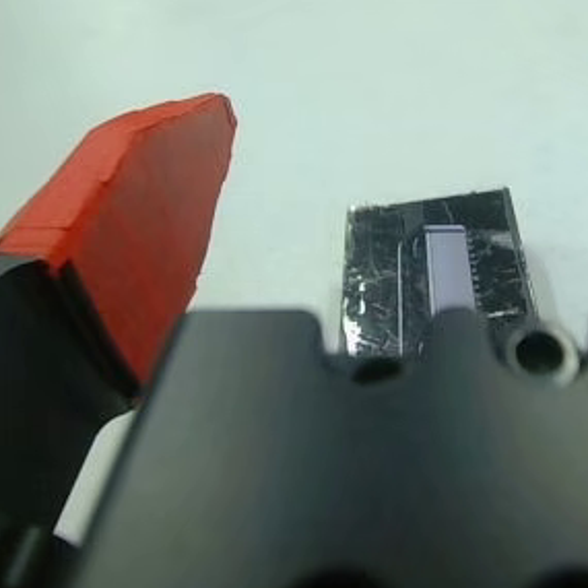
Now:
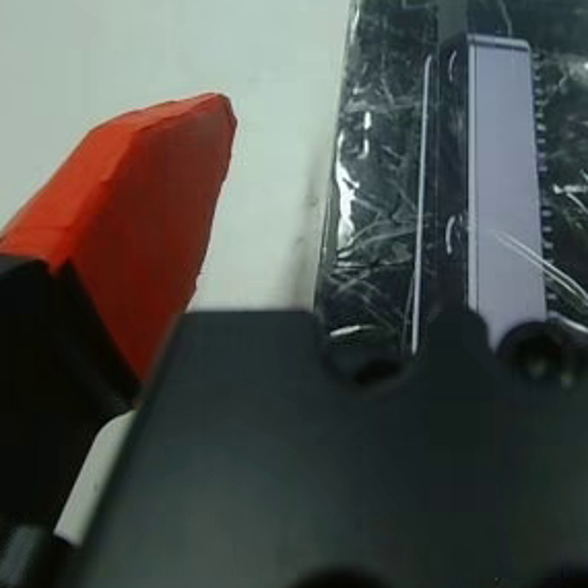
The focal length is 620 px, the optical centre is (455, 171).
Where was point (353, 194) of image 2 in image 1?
[356, 338]
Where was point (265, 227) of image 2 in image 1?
hidden
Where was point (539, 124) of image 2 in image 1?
[474, 276]
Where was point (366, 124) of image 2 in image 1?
[361, 291]
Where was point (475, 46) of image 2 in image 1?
[430, 232]
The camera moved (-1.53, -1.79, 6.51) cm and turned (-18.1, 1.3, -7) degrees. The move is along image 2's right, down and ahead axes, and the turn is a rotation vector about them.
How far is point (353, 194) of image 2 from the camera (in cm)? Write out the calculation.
Same point in image 1: (356, 338)
Lens distortion: small
Corrected for the turn = (356, 338) rotated by (18.1, -1.3, 7) degrees = (337, 125)
Disparity in y = 125 - 194 = -69 px
Pixels from centre = 125 - 171 = -46 px
Depth = (focal length * move down - pixels from centre * move ahead) / disparity = (620 * (-1.79) - (-46) * 6.51) / (-69) = (-1109.8 - (-299.46)) / (-69) = -810.34 / (-69) = 11.7 cm
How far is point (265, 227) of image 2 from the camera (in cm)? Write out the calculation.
Same point in image 1: hidden, so can't triangulate
Estimated depth ≈ 13.3 cm
